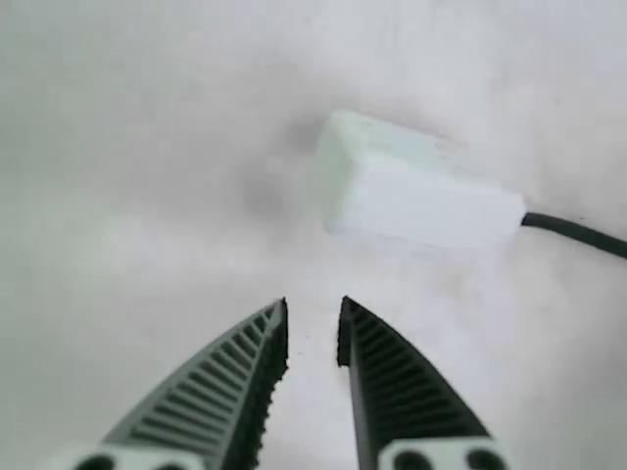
the spot at pixel column 577, row 195 depth (from camera) (inches) = 5.0
the spot at pixel column 388, row 54 depth estimate (inches) = 4.1
the spot at pixel column 358, row 351 or the spot at pixel column 256, row 227 farther away = spot at pixel column 256, row 227
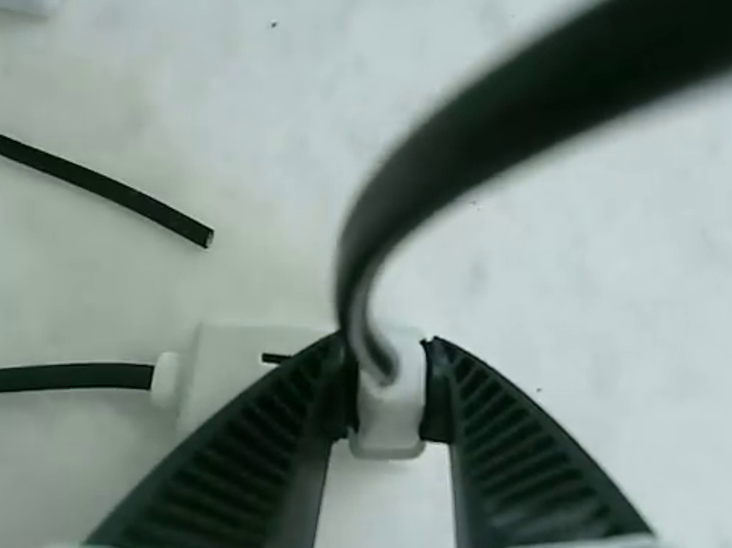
the spot at pixel column 99, row 55 depth (from camera) (inches) = 6.9
the spot at pixel column 322, row 367 depth estimate (inches) = 4.8
the spot at pixel column 399, row 418 or the spot at pixel column 688, row 311 farther away = spot at pixel column 688, row 311
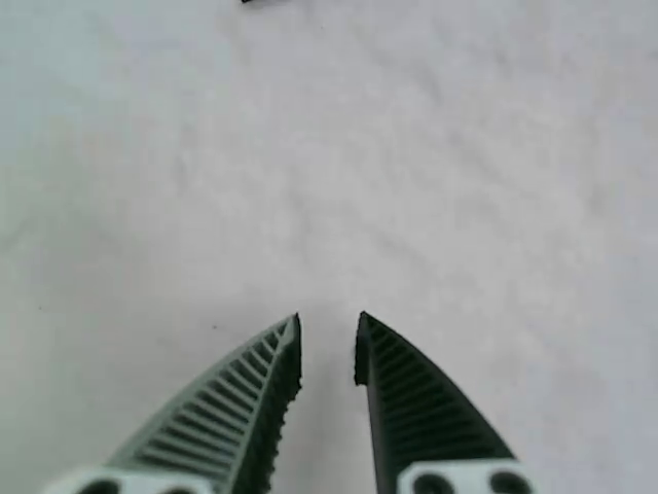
the spot at pixel column 68, row 423 depth (from camera) (inches) = 5.5
the spot at pixel column 210, row 436 depth estimate (inches) = 3.4
the spot at pixel column 424, row 401 or the spot at pixel column 178, row 320 farther away = spot at pixel column 178, row 320
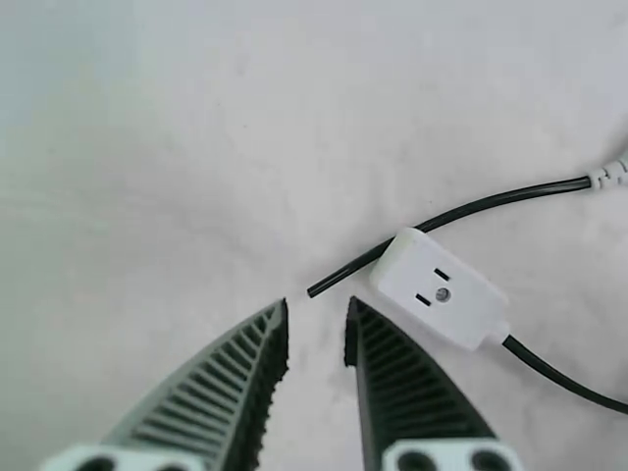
the spot at pixel column 41, row 395 depth (from camera) (inches) = 7.1
the spot at pixel column 72, row 44 depth estimate (inches) = 7.0
